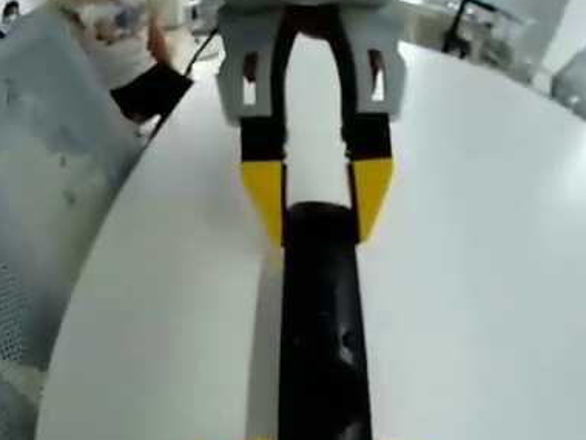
The distance of the spot at pixel <522, 434> from the remote at <323, 354> is about 14 cm.
Measured in 3D, the distance from the spot at pixel <154, 138> to the spot at pixel <215, 198> is 11 cm.
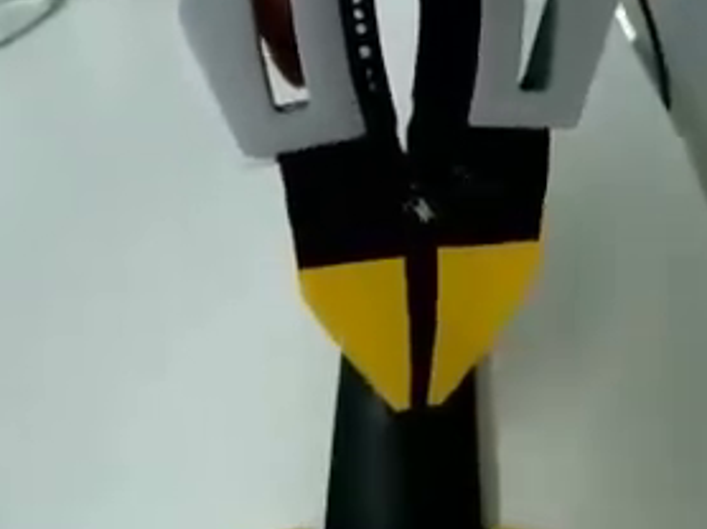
The distance of the slim black bar-shaped remote control at <405, 474> from the spot at pixel <578, 166> is about 15 cm.
Measured in 3D, the distance from the spot at pixel <174, 347> to the spot at pixel <13, 372> is 7 cm.
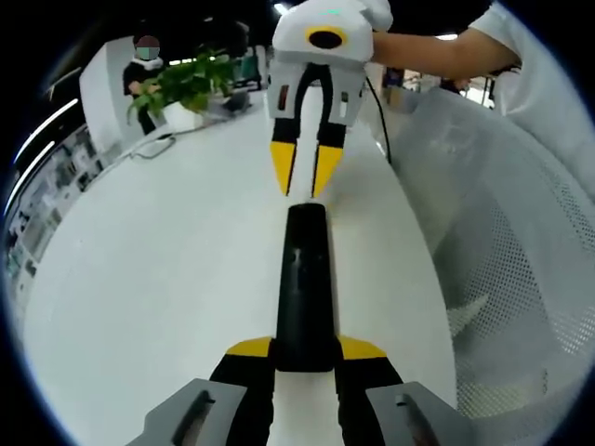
The distance of the white table at <158, 269> from the spot at pixel <216, 281> is about 8 cm.
Measured in 3D, the distance from the spot at pixel <202, 236> to the spot at pixel <282, 374> is 16 cm.
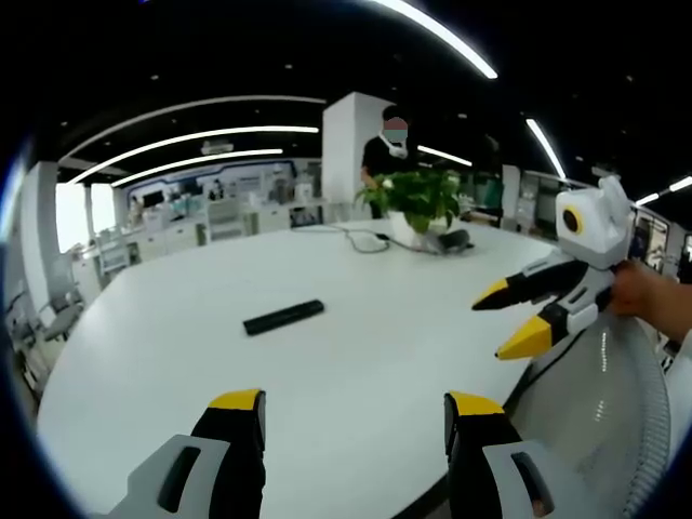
The distance of the black remote at <283, 316> from the potted plant at <416, 200> is about 55 cm.
Measured in 3D, the distance from the white table at <357, 357> to the spot at pixel <382, 309> is 14 cm.
